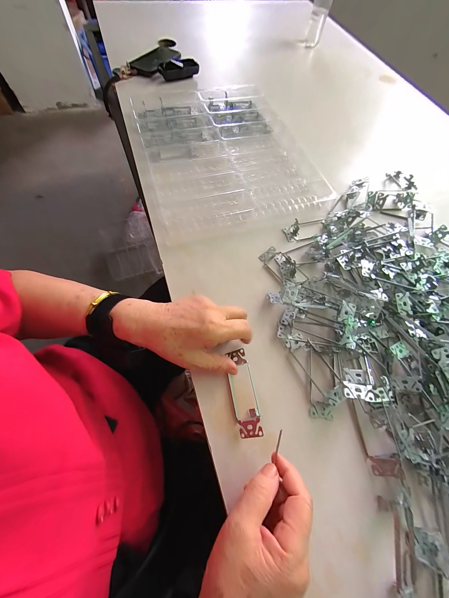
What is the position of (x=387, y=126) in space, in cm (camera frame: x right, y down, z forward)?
(50.7, -54.0, 69.9)

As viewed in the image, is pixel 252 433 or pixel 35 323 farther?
pixel 35 323

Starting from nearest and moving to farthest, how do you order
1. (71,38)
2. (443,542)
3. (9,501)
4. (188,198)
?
1. (9,501)
2. (443,542)
3. (188,198)
4. (71,38)

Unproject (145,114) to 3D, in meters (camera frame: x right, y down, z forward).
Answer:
(-0.179, -0.415, 0.501)

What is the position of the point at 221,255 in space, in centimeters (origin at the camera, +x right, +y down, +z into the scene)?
(-0.6, -7.8, 40.3)

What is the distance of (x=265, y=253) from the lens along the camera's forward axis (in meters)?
0.40

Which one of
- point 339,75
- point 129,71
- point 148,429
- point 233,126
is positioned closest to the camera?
point 148,429

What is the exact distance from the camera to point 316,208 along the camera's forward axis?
45.6 cm

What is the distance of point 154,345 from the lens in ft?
0.84

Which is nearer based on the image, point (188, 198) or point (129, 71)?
point (188, 198)

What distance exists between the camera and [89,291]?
29.3cm

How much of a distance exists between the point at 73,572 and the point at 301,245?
0.47m

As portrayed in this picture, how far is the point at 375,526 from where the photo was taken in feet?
0.83

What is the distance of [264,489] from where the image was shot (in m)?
0.22

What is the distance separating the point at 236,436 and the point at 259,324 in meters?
0.15

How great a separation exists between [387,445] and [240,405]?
197 mm

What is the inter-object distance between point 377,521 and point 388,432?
0.10 meters

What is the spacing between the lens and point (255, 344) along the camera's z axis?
33.6cm

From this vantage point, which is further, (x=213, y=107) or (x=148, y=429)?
(x=213, y=107)

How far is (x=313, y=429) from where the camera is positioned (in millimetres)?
294

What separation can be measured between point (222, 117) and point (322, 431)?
2.231ft

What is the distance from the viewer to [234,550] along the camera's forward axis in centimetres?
18.7

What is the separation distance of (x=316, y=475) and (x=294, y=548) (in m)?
0.10
